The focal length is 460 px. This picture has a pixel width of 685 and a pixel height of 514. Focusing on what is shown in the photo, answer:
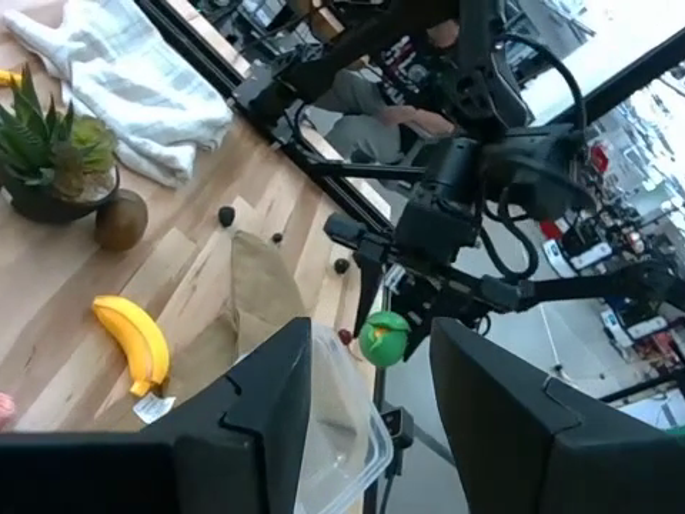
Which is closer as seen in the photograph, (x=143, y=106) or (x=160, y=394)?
(x=160, y=394)

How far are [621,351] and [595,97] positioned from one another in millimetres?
5040

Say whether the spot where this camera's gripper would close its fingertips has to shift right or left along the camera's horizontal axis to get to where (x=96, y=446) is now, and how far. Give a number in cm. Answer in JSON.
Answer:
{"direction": "left", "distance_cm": 2.7}

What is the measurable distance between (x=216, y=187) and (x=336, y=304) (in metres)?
0.253

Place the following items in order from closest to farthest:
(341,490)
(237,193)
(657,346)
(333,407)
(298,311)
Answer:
(341,490)
(333,407)
(298,311)
(237,193)
(657,346)

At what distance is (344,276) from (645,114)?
17.583 feet

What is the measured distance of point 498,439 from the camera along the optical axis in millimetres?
72

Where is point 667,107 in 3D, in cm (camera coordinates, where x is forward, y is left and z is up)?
(471.7, -331.0, 151.9)

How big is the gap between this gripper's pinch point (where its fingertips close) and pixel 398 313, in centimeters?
33.6

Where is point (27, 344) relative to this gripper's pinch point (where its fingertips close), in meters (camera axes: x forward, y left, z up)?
(0.258, 0.264, -0.051)

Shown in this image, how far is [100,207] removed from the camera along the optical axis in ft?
1.440

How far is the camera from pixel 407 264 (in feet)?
1.404

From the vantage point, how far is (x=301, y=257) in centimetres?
72.6

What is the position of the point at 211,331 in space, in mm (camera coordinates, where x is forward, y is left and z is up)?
(514, 146, -84)

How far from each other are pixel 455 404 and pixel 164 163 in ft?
1.843

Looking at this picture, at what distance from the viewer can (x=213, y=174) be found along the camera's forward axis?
2.199ft

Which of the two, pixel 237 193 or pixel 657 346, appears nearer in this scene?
pixel 237 193

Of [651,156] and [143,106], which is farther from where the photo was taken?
[651,156]

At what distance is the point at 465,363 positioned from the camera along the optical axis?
0.084m

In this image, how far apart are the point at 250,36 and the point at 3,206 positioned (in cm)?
267.4

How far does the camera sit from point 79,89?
1.756 ft

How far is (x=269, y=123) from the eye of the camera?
33.14 inches

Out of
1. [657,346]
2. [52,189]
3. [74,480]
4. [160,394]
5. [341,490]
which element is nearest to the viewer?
[74,480]

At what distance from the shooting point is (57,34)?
0.547m

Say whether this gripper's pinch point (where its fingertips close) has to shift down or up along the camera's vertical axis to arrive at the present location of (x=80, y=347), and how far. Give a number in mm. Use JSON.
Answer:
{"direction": "down", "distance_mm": 59}

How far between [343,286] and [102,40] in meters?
0.487

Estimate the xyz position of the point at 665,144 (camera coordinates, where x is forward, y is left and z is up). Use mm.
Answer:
(4742, -3314, 1147)
